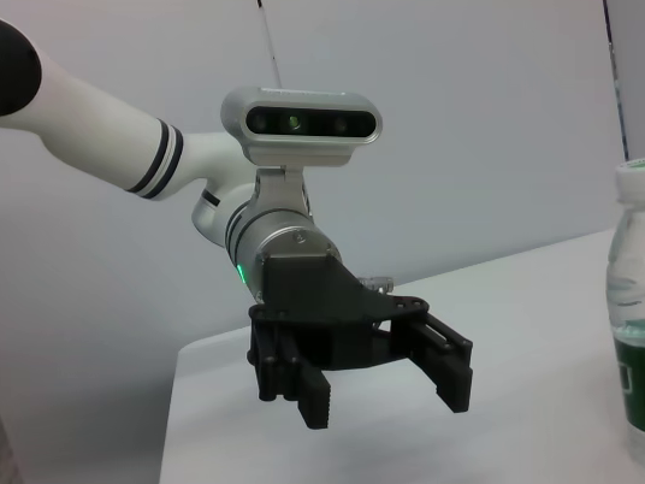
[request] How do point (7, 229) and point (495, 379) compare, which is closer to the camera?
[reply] Between point (495, 379) and point (7, 229), the nearer to the camera turns out to be point (495, 379).
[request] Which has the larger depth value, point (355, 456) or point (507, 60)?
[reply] Between point (355, 456) and point (507, 60), the greater distance from the camera belongs to point (507, 60).
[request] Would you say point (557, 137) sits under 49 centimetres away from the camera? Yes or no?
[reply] no
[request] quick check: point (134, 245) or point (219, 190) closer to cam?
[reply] Between point (134, 245) and point (219, 190), the one more in the foreground is point (219, 190).
